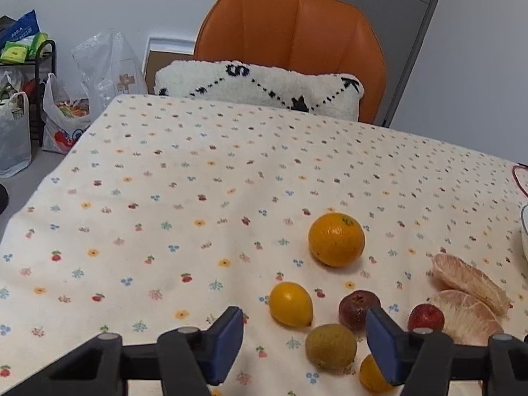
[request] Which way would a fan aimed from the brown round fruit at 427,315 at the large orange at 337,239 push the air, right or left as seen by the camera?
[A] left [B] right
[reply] A
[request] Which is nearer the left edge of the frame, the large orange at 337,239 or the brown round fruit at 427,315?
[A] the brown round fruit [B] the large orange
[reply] B
